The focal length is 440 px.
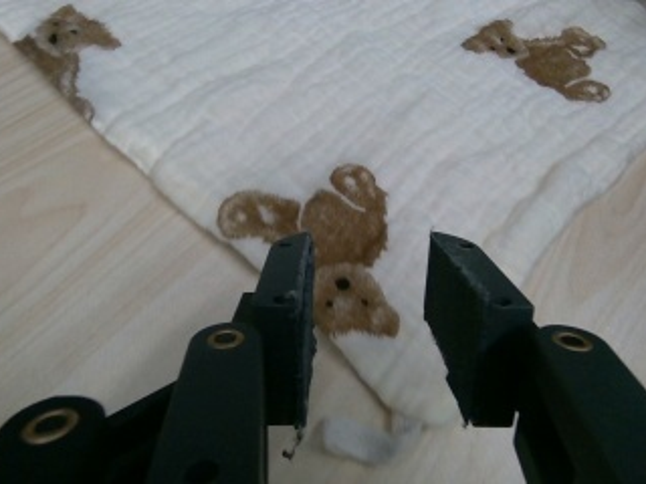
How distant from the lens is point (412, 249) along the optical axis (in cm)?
17.2

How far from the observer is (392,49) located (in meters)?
0.224

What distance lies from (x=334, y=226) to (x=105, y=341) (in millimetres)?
90

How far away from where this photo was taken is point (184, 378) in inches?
2.44

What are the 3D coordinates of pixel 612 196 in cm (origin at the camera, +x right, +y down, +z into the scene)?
(13.0, -2.0, 19.3)

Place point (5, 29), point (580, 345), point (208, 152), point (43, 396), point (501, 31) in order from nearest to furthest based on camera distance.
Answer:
point (580, 345) → point (43, 396) → point (208, 152) → point (5, 29) → point (501, 31)

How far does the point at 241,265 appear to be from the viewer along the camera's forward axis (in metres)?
0.164

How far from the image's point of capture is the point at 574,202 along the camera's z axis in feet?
0.622

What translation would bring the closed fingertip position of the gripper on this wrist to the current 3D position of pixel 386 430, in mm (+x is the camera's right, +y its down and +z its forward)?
(8, 54, 29)

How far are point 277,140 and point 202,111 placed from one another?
0.036 metres

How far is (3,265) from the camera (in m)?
0.156

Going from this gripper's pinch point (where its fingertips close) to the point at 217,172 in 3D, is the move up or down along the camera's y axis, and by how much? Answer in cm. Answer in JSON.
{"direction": "up", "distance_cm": 3.6}

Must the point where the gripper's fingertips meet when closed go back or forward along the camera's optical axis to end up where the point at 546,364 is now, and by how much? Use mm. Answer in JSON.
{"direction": "back", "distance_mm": 50}

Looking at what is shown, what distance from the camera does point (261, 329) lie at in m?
0.077

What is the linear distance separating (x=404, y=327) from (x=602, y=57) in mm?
198

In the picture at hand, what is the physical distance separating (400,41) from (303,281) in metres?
0.187

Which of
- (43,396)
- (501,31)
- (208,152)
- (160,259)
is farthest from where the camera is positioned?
(501,31)

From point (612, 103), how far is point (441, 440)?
192mm

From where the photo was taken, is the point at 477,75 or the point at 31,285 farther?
the point at 477,75

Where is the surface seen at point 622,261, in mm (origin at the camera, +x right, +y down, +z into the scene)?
(125, 8, 178)

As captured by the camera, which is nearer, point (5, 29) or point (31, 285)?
point (31, 285)

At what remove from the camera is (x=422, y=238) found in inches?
6.89

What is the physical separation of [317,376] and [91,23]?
199 millimetres

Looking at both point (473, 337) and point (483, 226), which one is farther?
point (483, 226)

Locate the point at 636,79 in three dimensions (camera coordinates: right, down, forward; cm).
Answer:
(16.9, -8.8, 23.1)

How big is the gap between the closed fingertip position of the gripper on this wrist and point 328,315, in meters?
0.048

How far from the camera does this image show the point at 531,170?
0.196 m
